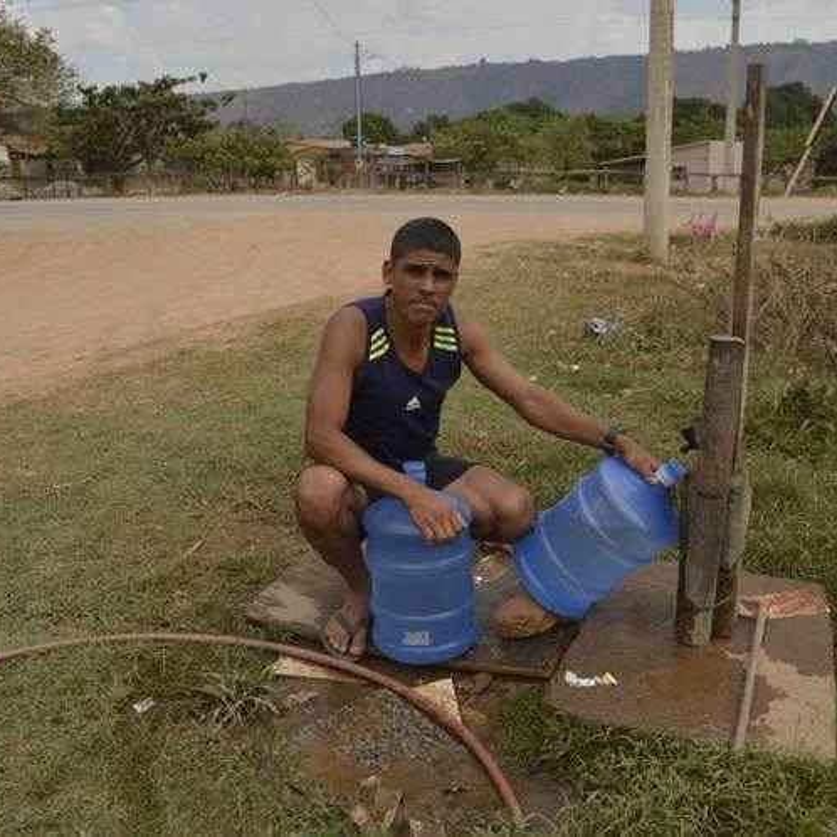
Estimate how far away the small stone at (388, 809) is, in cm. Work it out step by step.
Edges: (389, 788), (389, 830)
Actual size ~ 10.8 cm
Size in the image = 830 - 788 = 42 px
Focal length ~ 950 px
Distance from the camera = focal length * actual size / size in the image = 950 * 10.8 / 42 = 244.3 cm
